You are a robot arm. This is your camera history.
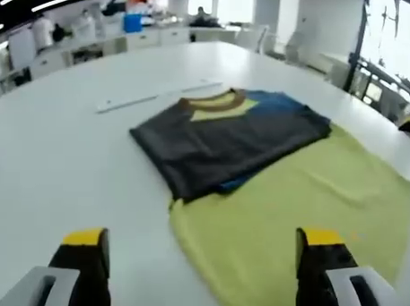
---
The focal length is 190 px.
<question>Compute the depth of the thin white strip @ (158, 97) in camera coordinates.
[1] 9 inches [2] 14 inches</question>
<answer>[2] 14 inches</answer>
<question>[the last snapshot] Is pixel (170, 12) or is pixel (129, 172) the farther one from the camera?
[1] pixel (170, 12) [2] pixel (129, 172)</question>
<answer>[1] pixel (170, 12)</answer>
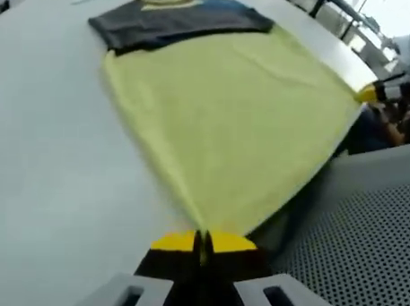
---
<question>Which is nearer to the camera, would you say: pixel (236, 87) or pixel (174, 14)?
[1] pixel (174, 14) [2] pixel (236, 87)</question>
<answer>[2] pixel (236, 87)</answer>
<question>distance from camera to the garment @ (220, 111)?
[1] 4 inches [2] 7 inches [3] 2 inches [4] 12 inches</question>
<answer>[2] 7 inches</answer>
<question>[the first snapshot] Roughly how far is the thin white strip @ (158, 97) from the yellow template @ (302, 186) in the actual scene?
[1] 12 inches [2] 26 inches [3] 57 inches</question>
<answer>[1] 12 inches</answer>
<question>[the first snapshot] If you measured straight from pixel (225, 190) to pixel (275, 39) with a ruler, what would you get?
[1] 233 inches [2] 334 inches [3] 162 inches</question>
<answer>[3] 162 inches</answer>
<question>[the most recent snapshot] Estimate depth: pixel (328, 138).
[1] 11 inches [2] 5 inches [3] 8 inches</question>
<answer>[3] 8 inches</answer>
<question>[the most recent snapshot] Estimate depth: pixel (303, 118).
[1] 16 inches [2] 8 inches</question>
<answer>[2] 8 inches</answer>
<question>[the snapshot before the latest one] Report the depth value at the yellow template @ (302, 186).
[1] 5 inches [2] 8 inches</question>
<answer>[2] 8 inches</answer>
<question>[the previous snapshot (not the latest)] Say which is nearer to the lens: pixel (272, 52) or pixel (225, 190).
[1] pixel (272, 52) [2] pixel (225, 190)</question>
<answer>[2] pixel (225, 190)</answer>
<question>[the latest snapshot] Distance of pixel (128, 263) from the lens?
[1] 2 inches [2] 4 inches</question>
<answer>[2] 4 inches</answer>
